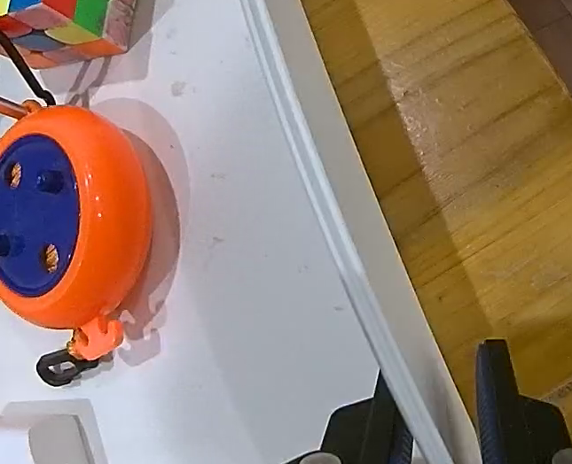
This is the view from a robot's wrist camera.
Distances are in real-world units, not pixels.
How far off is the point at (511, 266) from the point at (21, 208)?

approximately 16.7 centimetres

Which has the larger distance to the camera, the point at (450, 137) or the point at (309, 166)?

the point at (450, 137)

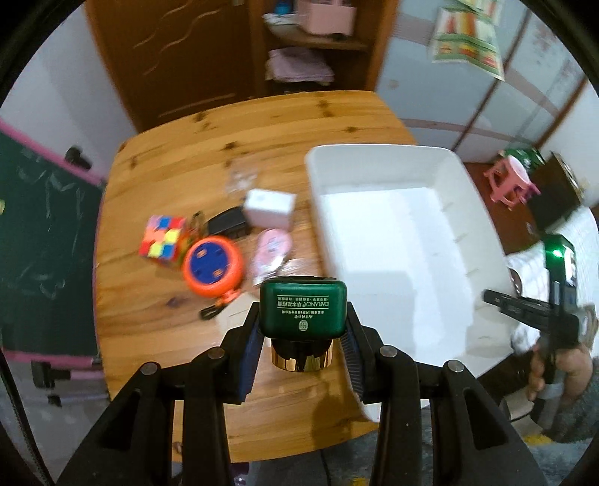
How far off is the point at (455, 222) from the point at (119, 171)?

approximately 66.1 centimetres

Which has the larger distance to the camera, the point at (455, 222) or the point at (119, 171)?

the point at (119, 171)

